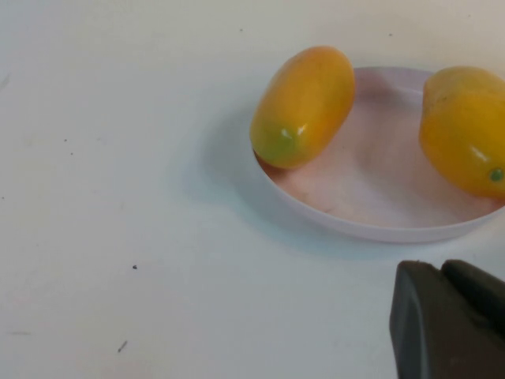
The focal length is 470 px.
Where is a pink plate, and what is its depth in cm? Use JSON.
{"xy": [372, 204], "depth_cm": 29.5}
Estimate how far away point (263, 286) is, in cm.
26.0
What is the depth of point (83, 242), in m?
0.300
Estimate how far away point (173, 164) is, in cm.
34.8
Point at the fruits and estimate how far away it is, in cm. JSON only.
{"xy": [304, 106], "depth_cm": 29.0}
